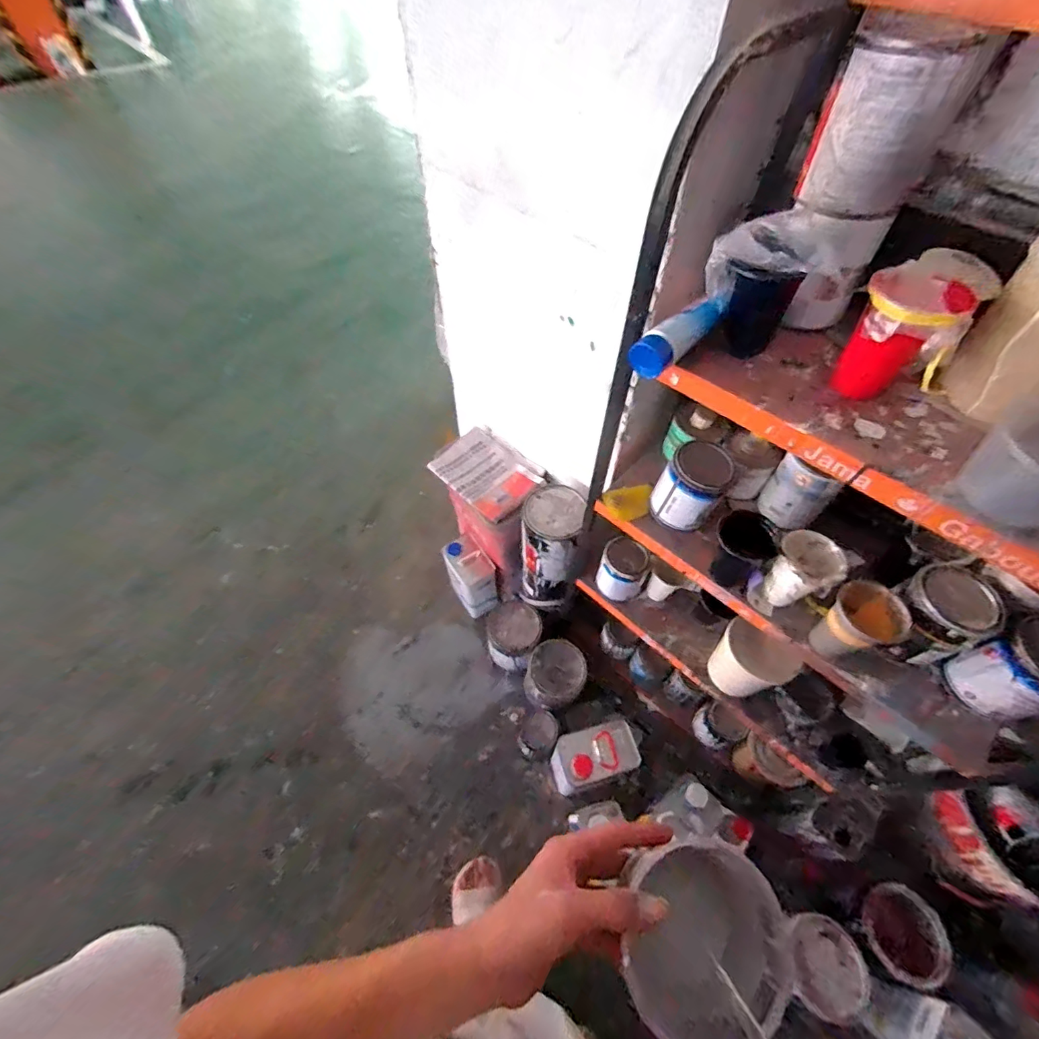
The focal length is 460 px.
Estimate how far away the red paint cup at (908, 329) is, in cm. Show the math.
Edges: (832, 391), (961, 282)
True span ~ 18.0 cm
Span in pixels = sqrt((961 - 832)**2 + (391 - 282)**2) = 169 px
Depth = focal length * true span / span in pixels = 460 * 18.0 / 169 = 49.0 cm
